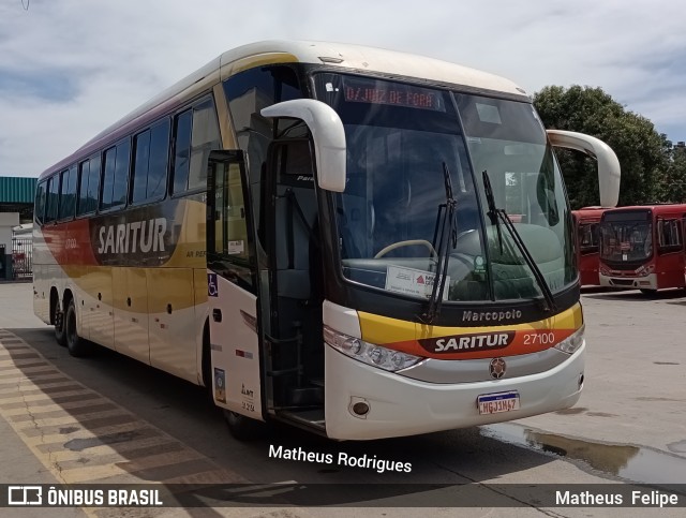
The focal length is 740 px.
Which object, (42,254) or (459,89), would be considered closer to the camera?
(459,89)

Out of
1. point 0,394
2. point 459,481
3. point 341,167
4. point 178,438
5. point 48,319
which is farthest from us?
point 48,319

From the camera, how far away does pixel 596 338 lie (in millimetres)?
14328

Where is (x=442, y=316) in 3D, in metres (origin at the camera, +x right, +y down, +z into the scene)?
(0.71, 0.42, 5.30)

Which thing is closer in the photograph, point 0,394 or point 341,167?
point 341,167

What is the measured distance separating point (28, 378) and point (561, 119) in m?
29.4

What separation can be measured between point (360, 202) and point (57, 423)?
469 cm

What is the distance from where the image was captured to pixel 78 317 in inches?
489

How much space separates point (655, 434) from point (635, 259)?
17685 millimetres

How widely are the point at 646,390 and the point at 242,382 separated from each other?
18.5ft

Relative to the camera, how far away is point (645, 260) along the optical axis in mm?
23125

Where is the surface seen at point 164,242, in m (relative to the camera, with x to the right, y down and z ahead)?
(-1.98, -0.18, 8.17)

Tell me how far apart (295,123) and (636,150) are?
1186 inches

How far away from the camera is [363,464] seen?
20.2 ft

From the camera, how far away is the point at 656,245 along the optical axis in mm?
22969

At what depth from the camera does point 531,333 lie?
563 cm

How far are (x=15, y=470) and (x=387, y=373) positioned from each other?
3.51 m

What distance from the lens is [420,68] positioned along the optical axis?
6.07 meters

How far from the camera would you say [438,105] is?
19.5ft

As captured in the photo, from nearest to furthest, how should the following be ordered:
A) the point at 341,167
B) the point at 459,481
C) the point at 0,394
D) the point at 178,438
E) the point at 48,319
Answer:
the point at 341,167 < the point at 459,481 < the point at 178,438 < the point at 0,394 < the point at 48,319

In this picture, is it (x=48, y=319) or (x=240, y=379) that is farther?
(x=48, y=319)

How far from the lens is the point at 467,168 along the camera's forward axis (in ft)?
18.9

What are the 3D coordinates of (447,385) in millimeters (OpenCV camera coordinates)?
(749, 907, 5277)
